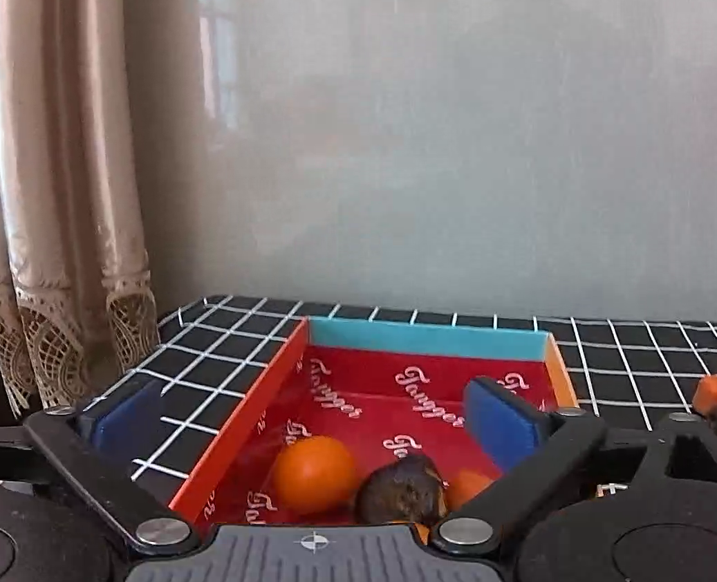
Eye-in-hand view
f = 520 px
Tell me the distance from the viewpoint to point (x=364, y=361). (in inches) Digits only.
14.1

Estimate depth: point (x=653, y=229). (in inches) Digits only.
18.6

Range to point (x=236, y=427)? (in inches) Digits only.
9.6

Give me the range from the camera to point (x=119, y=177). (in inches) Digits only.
20.1

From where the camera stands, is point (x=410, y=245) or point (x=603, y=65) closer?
point (x=603, y=65)

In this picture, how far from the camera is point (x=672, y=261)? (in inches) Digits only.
18.8

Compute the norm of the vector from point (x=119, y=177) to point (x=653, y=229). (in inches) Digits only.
22.6

